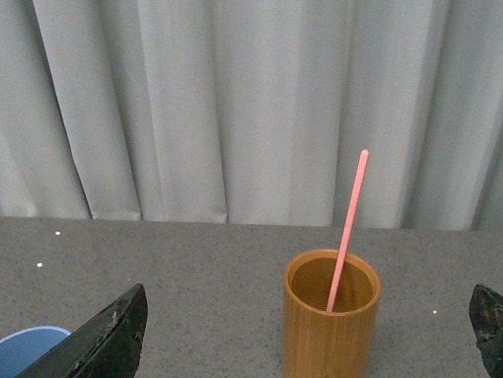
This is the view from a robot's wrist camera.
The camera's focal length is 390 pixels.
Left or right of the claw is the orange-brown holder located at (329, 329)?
Right.
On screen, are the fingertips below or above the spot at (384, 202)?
Below.
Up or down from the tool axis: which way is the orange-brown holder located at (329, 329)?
Down.
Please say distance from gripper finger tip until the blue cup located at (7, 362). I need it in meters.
Approx. 0.32 meters.
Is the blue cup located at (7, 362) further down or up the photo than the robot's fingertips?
Down.
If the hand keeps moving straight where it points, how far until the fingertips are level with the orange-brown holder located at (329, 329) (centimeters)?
Approx. 14 centimeters.
